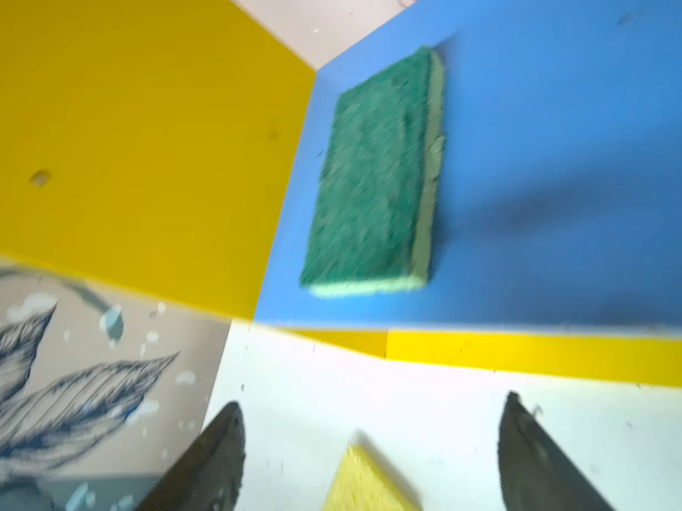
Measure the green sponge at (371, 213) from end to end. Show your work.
Actual size: about 11.4 cm
Endpoints: (362, 293), (388, 68)
Size in the image = sqrt((388 - 362)^2 + (293 - 68)^2) = 226 px
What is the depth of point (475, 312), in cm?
14.1
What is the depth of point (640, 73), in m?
0.133
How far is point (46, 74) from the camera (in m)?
0.189
